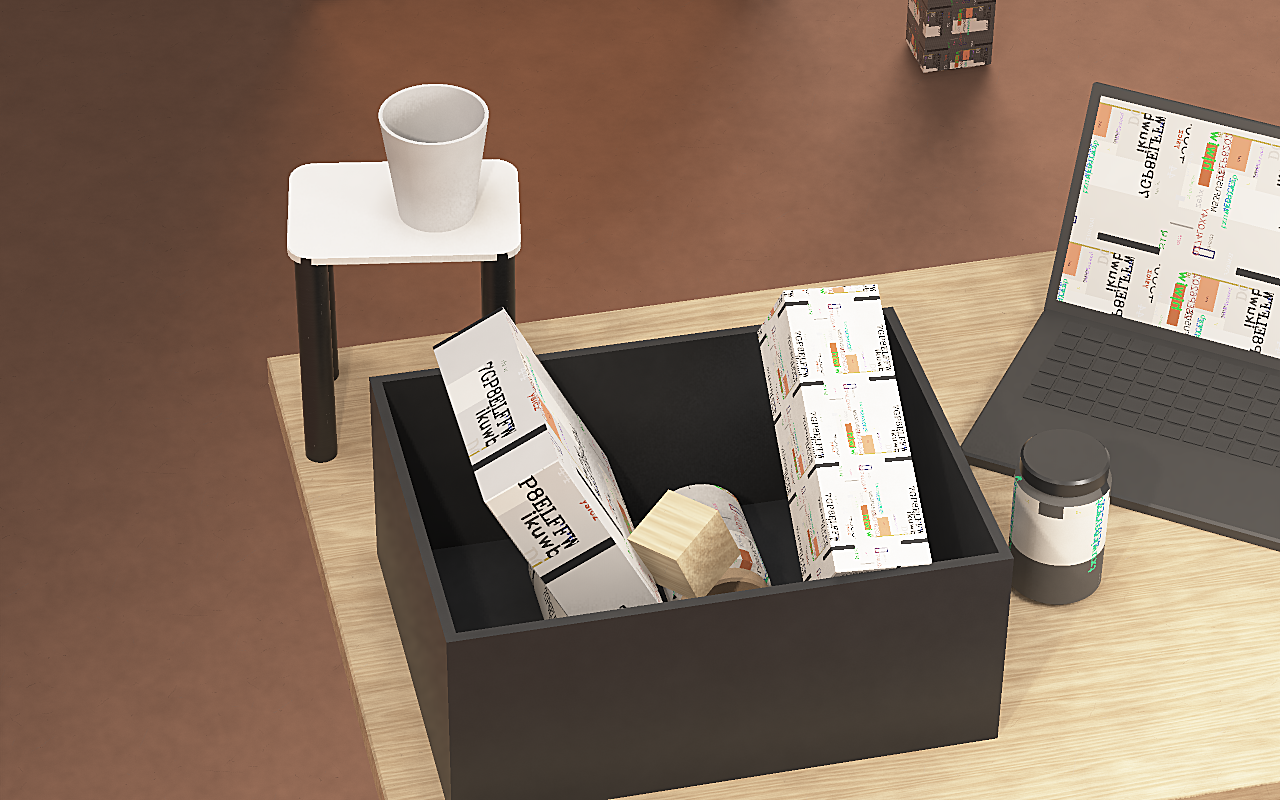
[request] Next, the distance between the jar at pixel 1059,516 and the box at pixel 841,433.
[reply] 0.2 metres
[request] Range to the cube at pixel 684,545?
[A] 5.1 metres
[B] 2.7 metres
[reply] B
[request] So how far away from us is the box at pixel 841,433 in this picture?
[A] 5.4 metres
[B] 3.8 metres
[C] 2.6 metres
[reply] C
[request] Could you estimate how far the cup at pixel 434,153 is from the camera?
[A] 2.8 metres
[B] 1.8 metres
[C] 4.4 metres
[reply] A
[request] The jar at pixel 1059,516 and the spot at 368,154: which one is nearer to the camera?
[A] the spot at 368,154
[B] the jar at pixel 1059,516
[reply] B
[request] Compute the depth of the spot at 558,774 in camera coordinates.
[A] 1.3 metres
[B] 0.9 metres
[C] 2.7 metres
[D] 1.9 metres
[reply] C
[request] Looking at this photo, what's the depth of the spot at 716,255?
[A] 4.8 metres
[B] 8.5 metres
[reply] A
